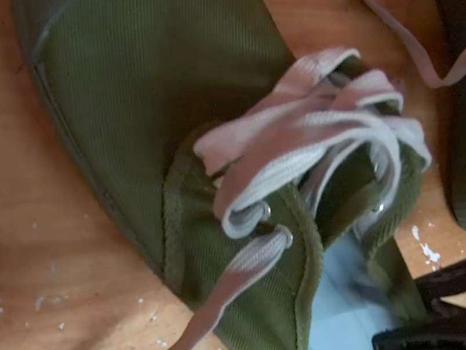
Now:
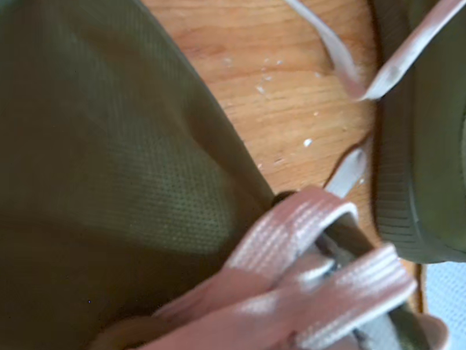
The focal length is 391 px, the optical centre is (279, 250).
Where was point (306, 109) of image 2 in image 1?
hidden
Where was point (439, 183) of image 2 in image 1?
out of view
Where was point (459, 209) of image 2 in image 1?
out of view
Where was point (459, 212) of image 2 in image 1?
out of view
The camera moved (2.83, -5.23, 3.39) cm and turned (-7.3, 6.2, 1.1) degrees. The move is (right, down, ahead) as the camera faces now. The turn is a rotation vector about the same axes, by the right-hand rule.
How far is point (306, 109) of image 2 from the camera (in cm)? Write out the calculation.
Match in image 1: hidden, so can't triangulate
Depth ≈ 20.8 cm
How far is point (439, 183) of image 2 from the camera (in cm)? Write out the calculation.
Match in image 1: out of view, so can't triangulate
Depth ≈ 19.9 cm
